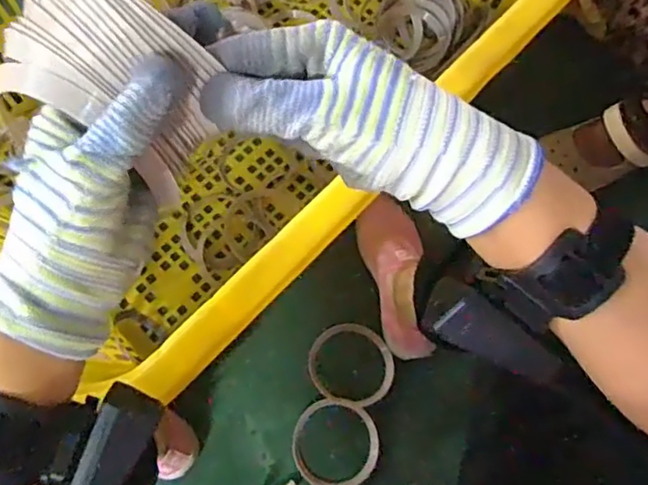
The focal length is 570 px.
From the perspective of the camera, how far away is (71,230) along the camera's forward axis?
0.747 ft

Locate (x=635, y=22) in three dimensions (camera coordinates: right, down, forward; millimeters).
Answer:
(288, -205, 546)

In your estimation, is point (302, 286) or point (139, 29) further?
point (302, 286)

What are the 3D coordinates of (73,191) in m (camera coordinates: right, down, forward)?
(-0.103, -0.021, 0.226)

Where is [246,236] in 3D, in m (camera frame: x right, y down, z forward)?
(-0.116, -0.009, 0.829)

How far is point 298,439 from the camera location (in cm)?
75.1

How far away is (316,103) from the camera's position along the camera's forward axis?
0.803ft

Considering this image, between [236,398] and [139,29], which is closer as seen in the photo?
[139,29]

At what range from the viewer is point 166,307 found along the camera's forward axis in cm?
79.5

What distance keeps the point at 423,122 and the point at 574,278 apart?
103 millimetres

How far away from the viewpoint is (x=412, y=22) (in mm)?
939

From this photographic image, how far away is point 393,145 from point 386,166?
0.012 m

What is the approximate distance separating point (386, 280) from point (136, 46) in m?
0.561

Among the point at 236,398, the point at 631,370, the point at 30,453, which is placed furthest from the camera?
the point at 236,398

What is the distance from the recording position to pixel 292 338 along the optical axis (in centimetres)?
80.2

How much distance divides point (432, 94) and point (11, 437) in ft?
0.762

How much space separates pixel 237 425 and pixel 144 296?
220mm

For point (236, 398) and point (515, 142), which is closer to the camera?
point (515, 142)

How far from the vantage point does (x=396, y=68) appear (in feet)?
0.832

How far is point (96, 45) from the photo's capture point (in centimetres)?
24.0

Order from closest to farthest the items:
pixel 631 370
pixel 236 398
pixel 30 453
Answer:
pixel 30 453
pixel 631 370
pixel 236 398

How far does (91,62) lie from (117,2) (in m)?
0.028

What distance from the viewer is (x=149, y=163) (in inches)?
10.48
